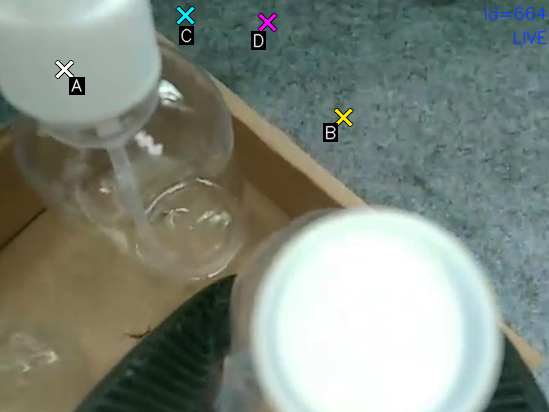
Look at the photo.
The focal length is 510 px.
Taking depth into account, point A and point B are 13.4 cm apart.
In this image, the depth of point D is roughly 20.6 cm.
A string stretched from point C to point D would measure 3.2 cm.
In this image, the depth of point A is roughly 7.3 cm.
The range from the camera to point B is 19.5 cm.
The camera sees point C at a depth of 20.6 cm.
